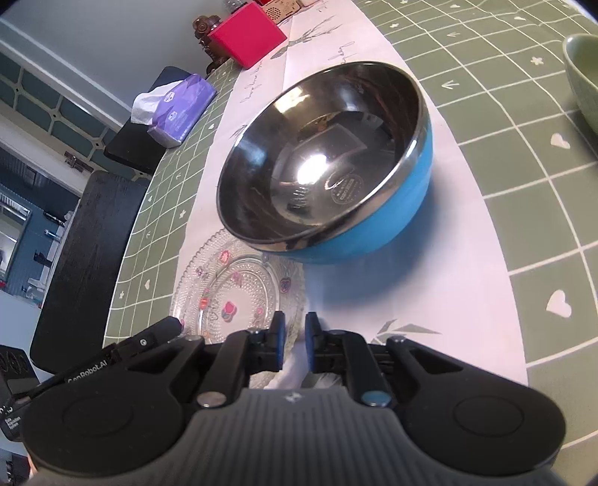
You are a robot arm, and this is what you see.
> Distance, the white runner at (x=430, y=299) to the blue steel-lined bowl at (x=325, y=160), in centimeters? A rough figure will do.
10
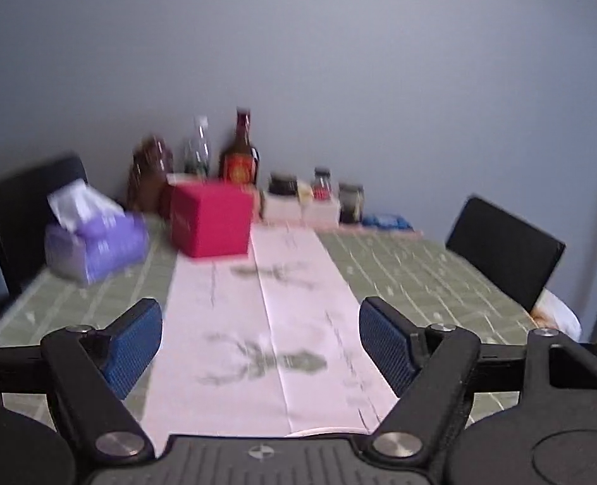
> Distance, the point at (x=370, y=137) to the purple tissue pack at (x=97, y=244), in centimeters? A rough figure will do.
78
